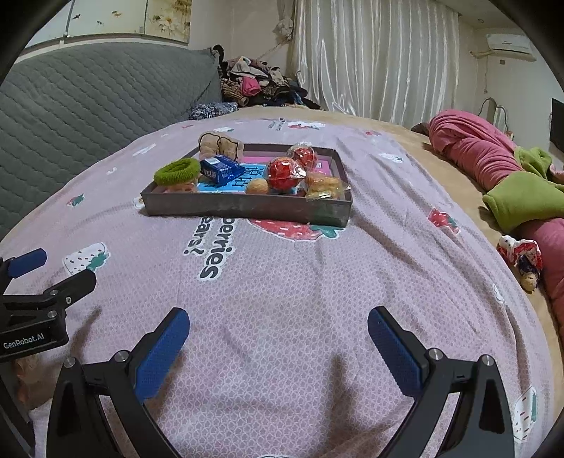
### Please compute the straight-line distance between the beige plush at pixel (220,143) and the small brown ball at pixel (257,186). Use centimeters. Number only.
18.6

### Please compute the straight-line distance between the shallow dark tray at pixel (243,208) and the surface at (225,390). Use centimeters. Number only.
20.9

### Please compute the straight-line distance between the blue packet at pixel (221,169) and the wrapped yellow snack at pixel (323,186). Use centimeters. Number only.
17.2

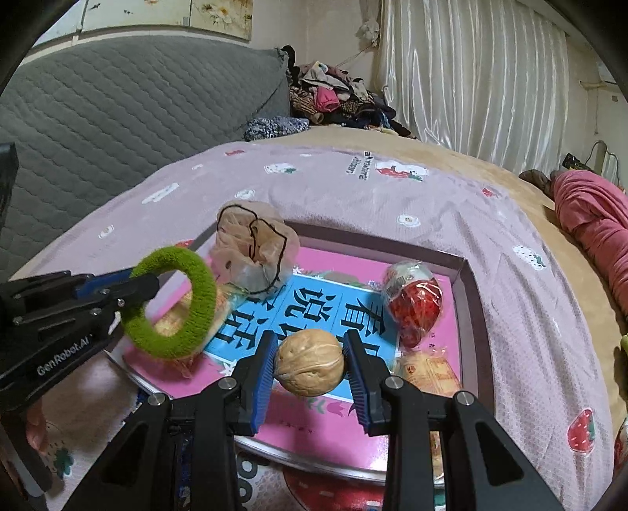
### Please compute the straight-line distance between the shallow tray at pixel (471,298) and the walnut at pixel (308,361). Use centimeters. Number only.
19.2

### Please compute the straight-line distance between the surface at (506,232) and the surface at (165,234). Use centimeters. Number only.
57.2

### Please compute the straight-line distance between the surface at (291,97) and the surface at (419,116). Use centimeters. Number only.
118.4

